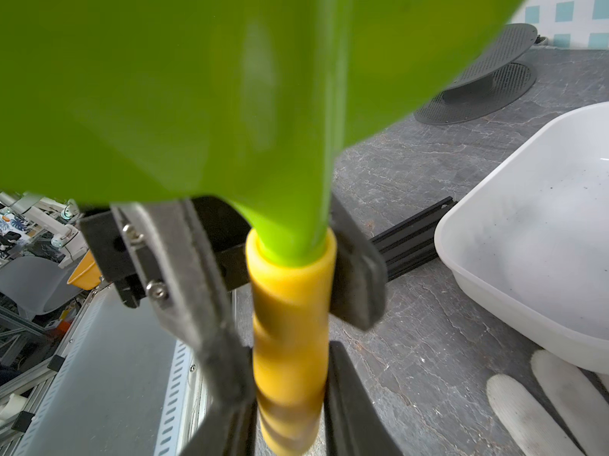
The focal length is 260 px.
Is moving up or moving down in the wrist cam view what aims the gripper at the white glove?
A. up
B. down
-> B
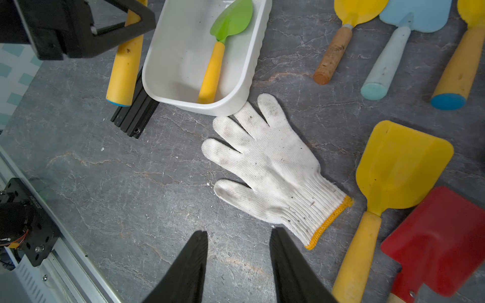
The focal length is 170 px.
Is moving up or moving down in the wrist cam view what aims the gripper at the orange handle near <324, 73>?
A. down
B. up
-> B
